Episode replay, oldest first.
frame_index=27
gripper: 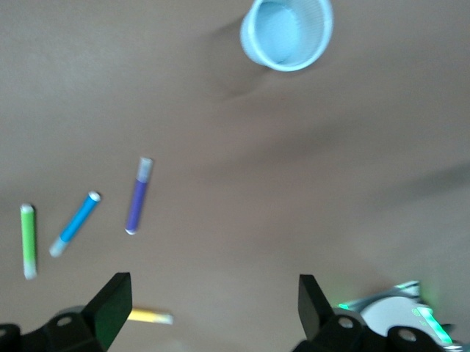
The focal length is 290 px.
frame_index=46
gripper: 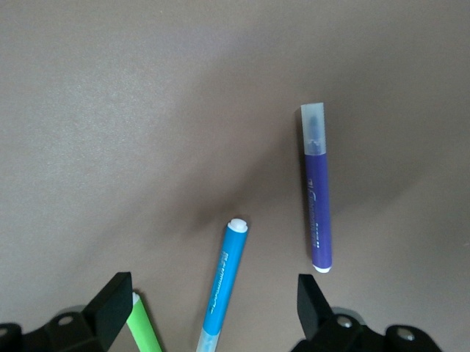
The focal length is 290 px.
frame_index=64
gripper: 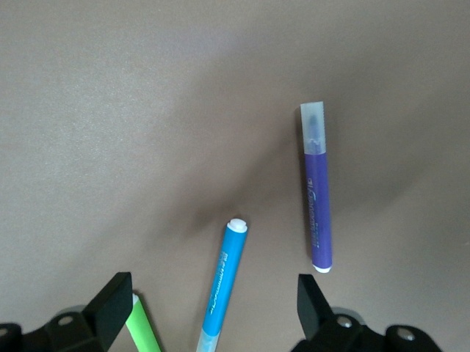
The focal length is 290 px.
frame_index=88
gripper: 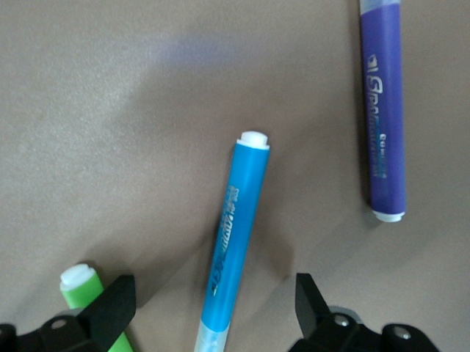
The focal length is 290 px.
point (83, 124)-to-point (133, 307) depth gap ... 0.8 in
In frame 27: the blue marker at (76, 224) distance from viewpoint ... 17.7 in
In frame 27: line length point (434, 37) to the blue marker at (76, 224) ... 24.6 in
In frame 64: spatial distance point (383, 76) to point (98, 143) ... 8.1 in
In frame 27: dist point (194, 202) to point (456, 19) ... 19.1 in
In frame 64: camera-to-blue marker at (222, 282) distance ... 8.6 in
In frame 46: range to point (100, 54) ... 7.2 in
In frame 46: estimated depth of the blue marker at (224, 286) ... 8.7 in
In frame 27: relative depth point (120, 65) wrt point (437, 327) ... -6.8 in
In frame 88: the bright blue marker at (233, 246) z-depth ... 5.3 in
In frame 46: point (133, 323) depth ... 8.7 in
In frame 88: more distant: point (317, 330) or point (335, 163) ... point (335, 163)
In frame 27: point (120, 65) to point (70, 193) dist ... 8.4 in
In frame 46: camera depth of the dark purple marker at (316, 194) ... 8.2 in
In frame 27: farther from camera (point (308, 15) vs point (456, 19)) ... point (456, 19)
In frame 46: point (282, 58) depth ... 7.6 in
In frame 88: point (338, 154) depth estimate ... 5.6 in
